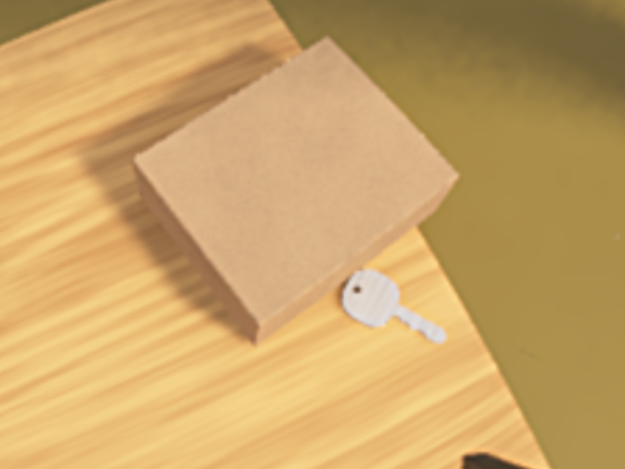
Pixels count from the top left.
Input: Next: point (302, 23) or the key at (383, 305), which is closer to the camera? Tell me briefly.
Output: Going with the key at (383, 305).
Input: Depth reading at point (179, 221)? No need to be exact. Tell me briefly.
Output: Roughly 12 inches.
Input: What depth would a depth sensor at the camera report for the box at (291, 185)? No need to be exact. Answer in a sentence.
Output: It's 12 inches away.
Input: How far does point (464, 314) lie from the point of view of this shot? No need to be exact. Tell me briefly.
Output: Close to 14 inches.
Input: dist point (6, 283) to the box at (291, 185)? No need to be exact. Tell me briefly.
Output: Estimated: 6 inches.
